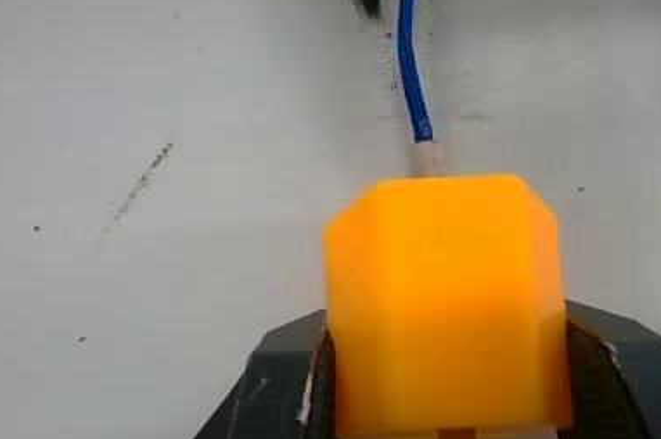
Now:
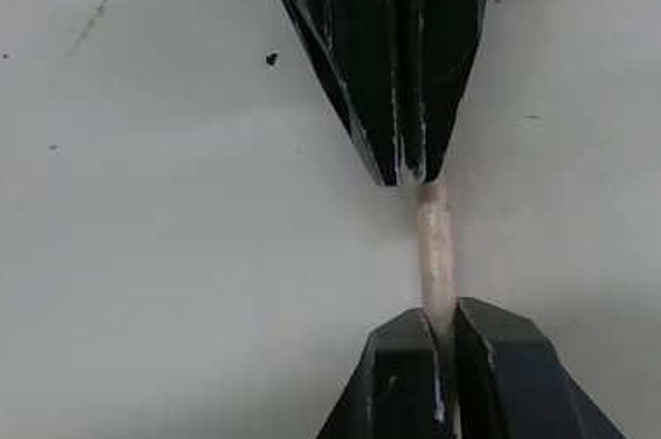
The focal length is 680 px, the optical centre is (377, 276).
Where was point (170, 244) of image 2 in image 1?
hidden
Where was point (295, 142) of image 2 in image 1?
hidden
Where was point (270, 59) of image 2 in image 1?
hidden
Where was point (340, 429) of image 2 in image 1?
on the gripper
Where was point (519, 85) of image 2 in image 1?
[605, 258]
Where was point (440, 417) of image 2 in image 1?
on the gripper
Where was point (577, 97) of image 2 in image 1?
out of view
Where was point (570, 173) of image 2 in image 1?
hidden
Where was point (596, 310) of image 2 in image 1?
out of view
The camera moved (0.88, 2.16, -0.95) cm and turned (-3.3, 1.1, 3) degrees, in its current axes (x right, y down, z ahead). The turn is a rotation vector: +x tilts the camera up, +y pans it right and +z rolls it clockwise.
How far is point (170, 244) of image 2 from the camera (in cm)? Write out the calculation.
In image 1: hidden, so can't triangulate
Depth by eye ≈ 11.0 cm
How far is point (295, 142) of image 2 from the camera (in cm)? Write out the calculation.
In image 1: hidden, so can't triangulate
Depth by eye ≈ 11.3 cm
